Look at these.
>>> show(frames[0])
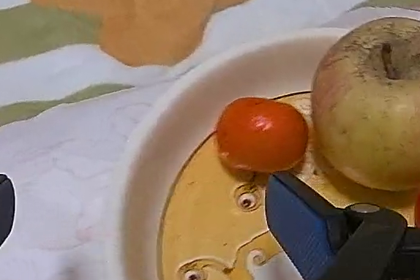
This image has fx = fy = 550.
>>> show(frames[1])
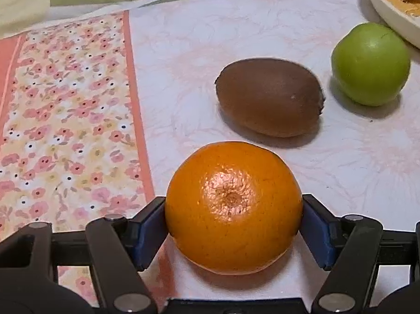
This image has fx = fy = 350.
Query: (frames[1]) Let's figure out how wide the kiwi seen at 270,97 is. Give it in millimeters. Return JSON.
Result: {"estimate_mm": 63}
